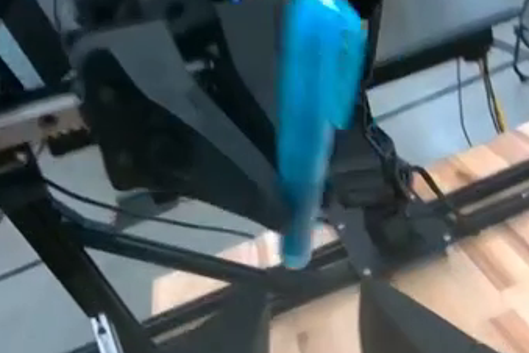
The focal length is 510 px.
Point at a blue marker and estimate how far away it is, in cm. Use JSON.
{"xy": [323, 24], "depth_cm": 10.3}
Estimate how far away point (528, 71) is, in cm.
265.8
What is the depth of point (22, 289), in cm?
268.1
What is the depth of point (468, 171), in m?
0.74
